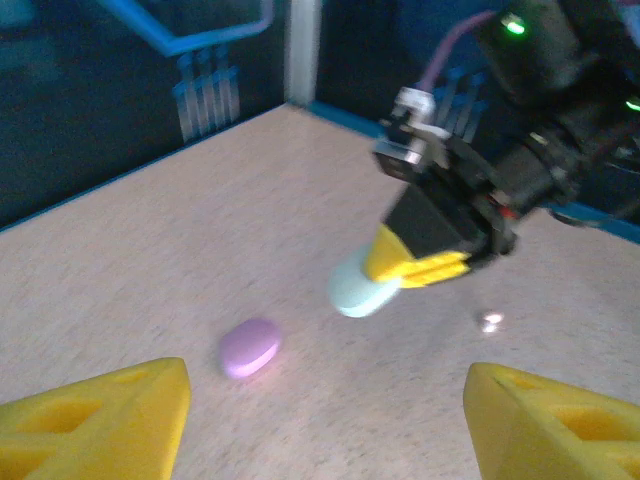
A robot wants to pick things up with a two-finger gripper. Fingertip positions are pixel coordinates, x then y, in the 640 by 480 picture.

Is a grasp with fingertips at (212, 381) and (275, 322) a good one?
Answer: Yes

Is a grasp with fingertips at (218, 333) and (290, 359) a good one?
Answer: Yes

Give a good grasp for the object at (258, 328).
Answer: [[204, 371], [285, 325]]

